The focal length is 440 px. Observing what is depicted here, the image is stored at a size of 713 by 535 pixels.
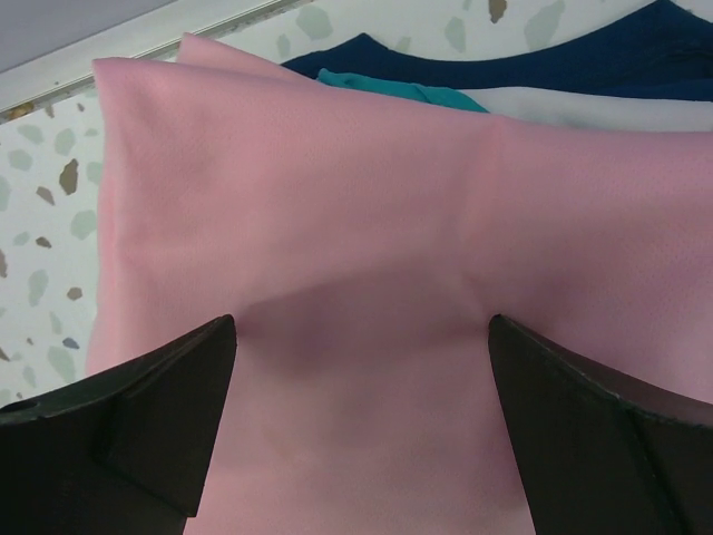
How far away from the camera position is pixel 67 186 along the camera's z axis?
0.827 ft

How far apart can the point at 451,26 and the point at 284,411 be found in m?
0.192

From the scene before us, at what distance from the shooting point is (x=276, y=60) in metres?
0.225

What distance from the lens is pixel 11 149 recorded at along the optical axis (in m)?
0.254

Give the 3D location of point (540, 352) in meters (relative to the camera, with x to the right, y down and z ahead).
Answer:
(0.043, 0.019, 0.108)

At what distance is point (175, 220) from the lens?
6.28 inches

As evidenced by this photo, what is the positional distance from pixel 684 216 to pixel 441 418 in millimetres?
100

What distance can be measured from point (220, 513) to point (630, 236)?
6.68 inches

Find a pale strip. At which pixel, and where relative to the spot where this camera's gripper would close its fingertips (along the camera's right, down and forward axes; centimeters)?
(601, 106), offset (9.4, -8.4, 2.1)

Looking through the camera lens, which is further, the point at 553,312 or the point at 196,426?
the point at 553,312

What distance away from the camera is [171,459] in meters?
0.100

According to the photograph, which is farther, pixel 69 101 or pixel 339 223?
pixel 69 101

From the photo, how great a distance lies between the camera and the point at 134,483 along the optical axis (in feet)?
0.277

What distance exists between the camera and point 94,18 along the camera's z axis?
241 mm

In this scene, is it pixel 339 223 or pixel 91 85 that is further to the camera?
pixel 91 85

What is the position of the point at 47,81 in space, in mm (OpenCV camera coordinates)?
(-187, -113, 255)

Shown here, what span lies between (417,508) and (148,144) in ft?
0.521

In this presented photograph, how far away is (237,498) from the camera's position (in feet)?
0.517
